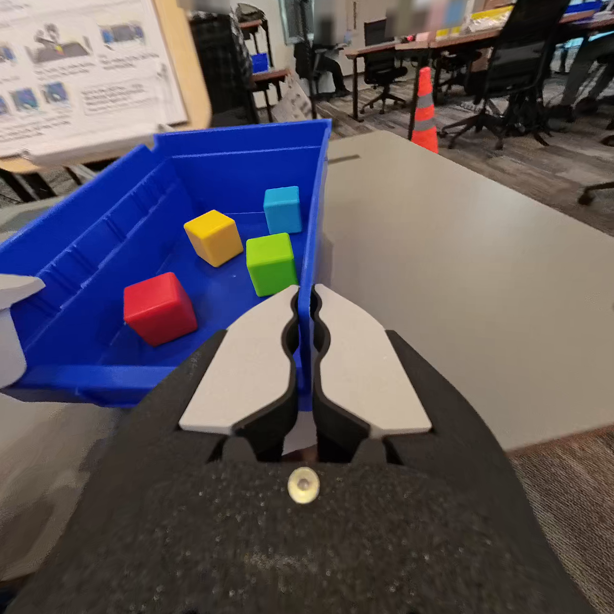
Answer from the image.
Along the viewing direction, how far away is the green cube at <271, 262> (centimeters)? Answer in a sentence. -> It's 22.2 cm away.
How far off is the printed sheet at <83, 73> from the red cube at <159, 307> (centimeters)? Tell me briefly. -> Looks like 42.3 cm.
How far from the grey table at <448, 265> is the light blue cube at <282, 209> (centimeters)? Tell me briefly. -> approx 19.4 cm
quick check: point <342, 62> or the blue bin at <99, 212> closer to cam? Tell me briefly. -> Looks like the blue bin at <99, 212>.
